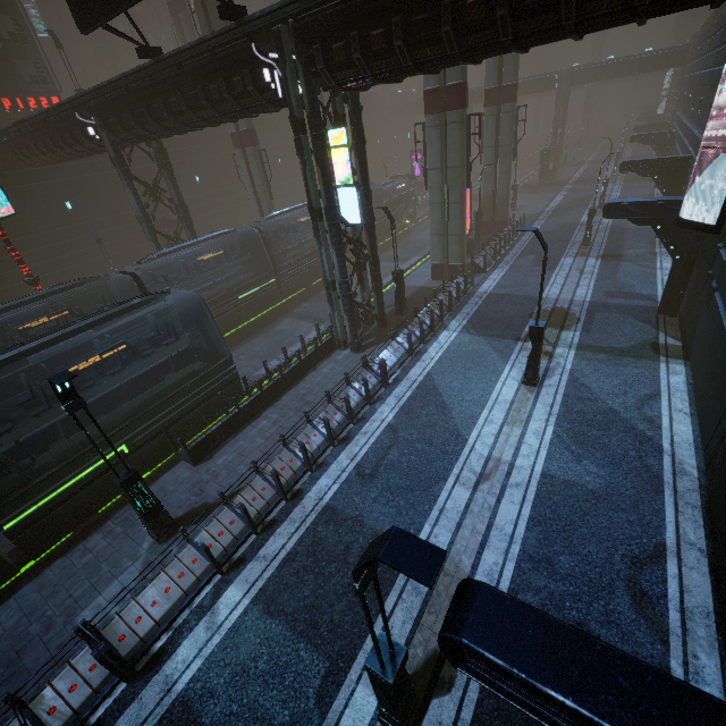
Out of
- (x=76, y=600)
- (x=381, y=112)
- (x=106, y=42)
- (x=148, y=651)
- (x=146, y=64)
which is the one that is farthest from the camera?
(x=106, y=42)

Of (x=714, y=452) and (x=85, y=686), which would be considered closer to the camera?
(x=85, y=686)

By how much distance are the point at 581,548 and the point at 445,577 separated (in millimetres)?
3267

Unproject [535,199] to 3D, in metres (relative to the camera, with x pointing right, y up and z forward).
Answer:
(19.14, 18.13, 40.16)

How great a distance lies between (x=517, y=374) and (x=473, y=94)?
58.7 meters

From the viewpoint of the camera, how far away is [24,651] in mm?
8289

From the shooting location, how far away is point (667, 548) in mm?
8203

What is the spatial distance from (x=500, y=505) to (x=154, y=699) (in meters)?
8.70

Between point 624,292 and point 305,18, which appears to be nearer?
point 305,18

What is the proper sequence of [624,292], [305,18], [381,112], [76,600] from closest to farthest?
[76,600]
[305,18]
[624,292]
[381,112]

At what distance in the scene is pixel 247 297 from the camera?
2273 centimetres

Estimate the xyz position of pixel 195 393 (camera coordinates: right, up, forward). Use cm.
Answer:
(-614, -110, 1331)

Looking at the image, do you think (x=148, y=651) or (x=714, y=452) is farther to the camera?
(x=714, y=452)

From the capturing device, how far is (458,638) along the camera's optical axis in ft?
10.6

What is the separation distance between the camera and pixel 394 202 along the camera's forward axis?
35031mm

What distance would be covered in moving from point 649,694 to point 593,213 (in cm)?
2801

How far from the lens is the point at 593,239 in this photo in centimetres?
2633

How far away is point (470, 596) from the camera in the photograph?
11.5ft

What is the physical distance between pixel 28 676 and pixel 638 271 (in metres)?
28.9

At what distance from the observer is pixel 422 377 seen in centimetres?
1506

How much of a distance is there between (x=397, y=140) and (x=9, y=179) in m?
58.1

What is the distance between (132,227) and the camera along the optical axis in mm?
32406

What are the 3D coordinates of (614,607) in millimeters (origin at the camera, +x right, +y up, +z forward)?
(5132, -4993, 7414)
